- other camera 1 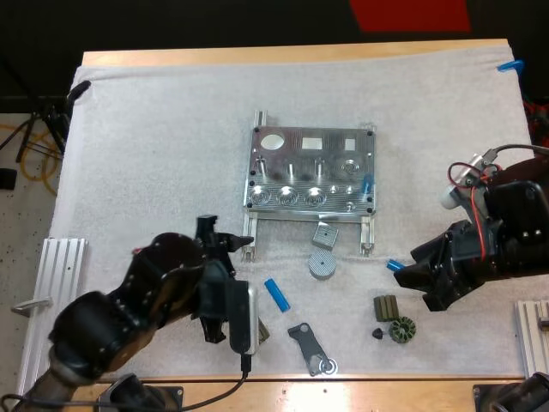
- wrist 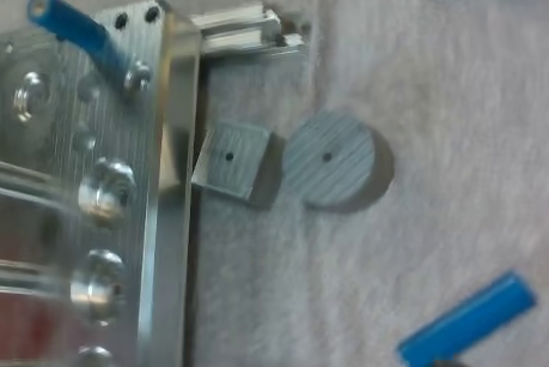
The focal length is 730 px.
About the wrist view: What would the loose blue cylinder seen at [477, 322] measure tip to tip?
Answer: ~2.5in
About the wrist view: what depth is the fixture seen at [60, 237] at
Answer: ~16.5in
